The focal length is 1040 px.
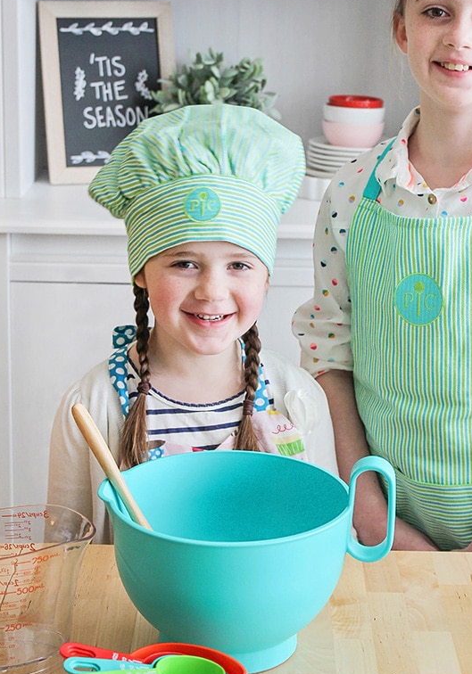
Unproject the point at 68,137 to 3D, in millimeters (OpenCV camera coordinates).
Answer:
(-374, -445, 2322)

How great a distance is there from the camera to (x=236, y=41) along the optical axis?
2.39 metres

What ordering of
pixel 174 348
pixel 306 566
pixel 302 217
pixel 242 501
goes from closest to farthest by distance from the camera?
pixel 306 566
pixel 242 501
pixel 174 348
pixel 302 217

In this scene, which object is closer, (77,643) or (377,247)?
(77,643)

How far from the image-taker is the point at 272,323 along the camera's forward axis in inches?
85.4

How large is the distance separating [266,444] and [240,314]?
0.57ft

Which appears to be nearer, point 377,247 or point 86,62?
point 377,247

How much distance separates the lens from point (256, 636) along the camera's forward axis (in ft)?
2.75

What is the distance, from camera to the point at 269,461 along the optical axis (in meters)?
0.98

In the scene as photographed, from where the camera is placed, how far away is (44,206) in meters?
2.14

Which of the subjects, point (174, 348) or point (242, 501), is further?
point (174, 348)

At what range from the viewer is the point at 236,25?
2.38m

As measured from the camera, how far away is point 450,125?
1.34 metres

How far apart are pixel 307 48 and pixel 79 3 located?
526mm

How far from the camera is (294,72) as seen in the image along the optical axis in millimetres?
2412

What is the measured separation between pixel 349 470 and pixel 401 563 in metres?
0.40

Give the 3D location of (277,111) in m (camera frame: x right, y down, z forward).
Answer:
(0.09, -0.50, 2.28)

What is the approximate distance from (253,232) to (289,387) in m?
0.24

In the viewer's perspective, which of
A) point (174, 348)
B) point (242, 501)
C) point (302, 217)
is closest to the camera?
point (242, 501)

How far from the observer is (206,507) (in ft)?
3.28

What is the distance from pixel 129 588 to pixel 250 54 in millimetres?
1763

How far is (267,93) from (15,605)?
1.62 m

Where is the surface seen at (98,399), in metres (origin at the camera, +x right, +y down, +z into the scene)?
(-0.17, 0.08, 1.27)
